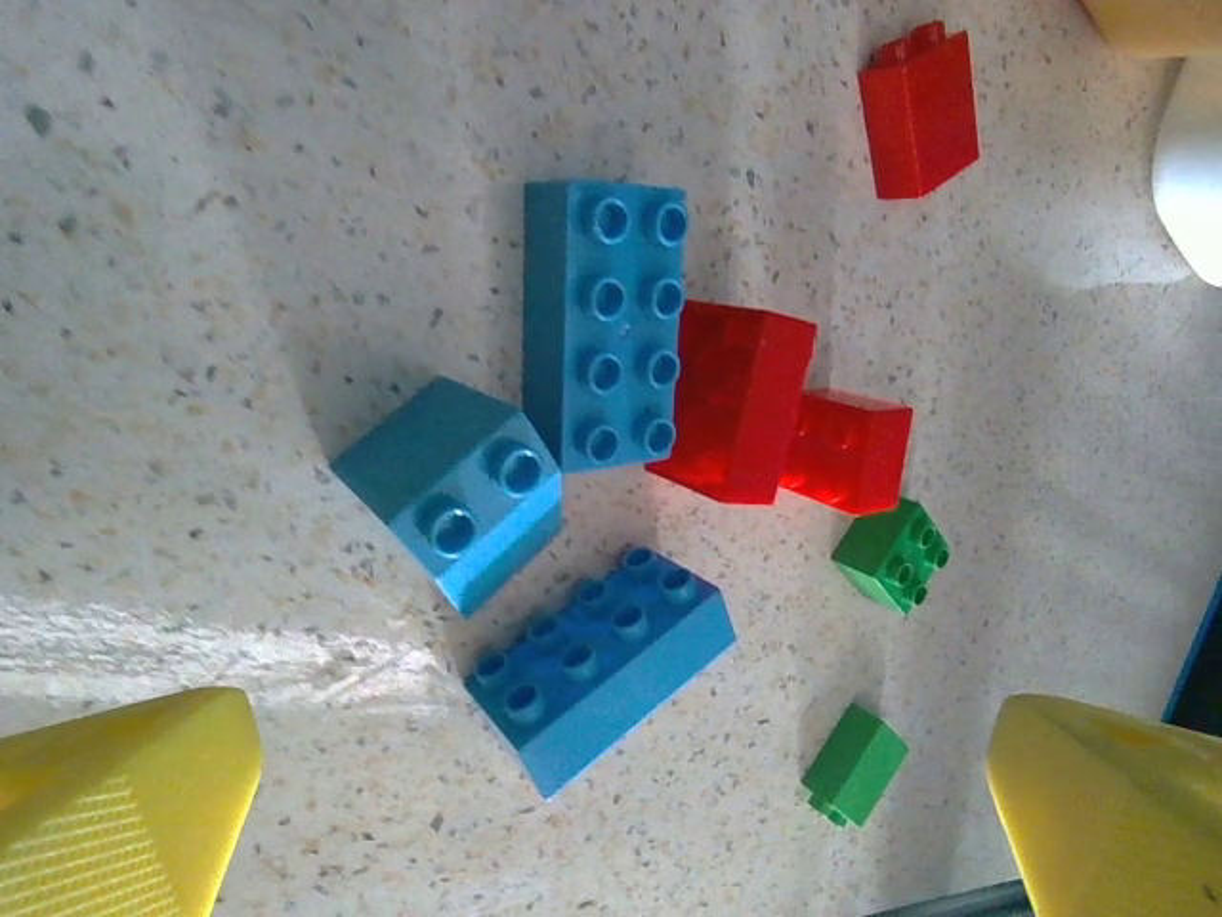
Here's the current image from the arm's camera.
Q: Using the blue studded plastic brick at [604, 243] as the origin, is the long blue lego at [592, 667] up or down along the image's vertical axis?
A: down
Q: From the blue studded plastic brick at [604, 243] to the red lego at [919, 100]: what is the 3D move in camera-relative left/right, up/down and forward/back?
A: 89 mm to the right, 56 mm up and 52 mm forward
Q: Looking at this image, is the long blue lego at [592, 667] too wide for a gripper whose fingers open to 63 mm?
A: no
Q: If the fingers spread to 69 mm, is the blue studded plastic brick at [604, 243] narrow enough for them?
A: yes
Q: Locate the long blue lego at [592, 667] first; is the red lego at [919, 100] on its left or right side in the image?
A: right
